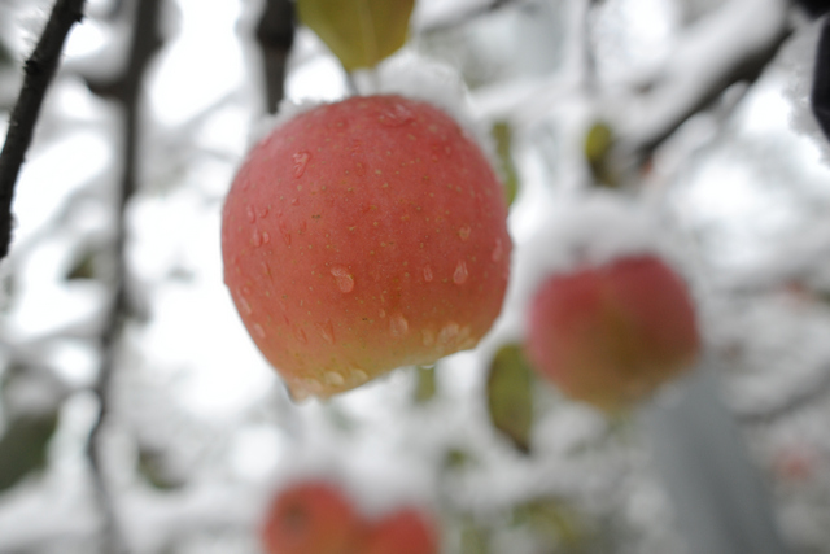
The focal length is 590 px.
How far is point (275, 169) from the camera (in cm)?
15.5
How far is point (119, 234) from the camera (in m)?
0.25
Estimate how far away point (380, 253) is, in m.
0.14
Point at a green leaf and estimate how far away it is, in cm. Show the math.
Pixel: (511, 395)
Opposite edges: (506, 345), (519, 449)
Apparent span = √((519 − 506)² + (449 − 345)²) = 105 px
Physical span ≈ 4.9 cm
Depth = focal length × physical span / apparent span = 590 × 4.9 / 105 = 27.5 cm
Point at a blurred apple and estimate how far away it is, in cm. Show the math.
Pixel: (612, 330)
Opposite edges: (527, 347), (694, 314)
Apparent span = √((694 − 527)² + (347 − 314)²) = 170 px
Physical span ≈ 8.1 cm
Depth = focal length × physical span / apparent span = 590 × 8.1 / 170 = 28.1 cm
